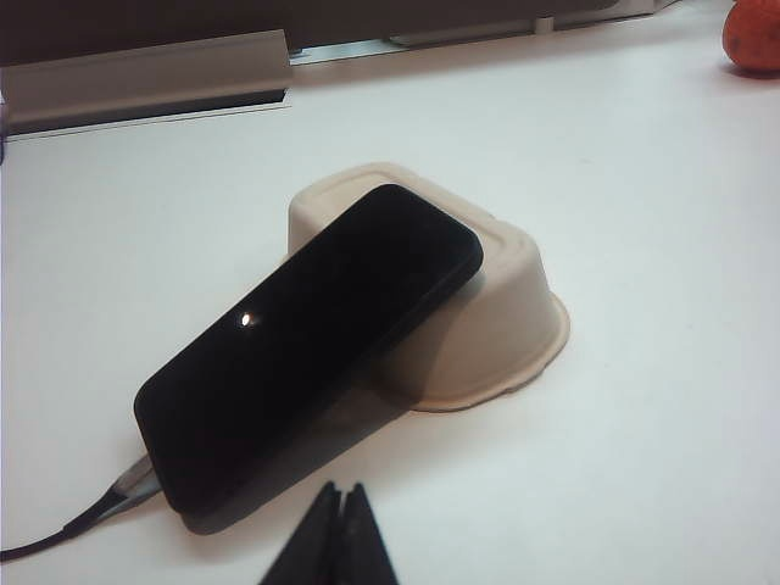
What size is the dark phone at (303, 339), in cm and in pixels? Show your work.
Actual size ~ 16.5 cm
Edges: (155, 468), (447, 215)
Size in the image = sqrt((447 - 155)**2 + (468 - 215)**2) = 386 px
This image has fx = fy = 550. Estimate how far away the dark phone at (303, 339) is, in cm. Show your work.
Distance from the camera = focal length * actual size / size in the image = 550 * 16.5 / 386 = 23.5 cm
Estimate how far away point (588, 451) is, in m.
0.236
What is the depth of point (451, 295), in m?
0.236
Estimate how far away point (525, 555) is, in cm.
20.5
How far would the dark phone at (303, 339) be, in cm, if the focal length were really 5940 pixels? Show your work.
Distance from the camera = focal length * actual size / size in the image = 5940 * 16.5 / 386 = 253.9 cm
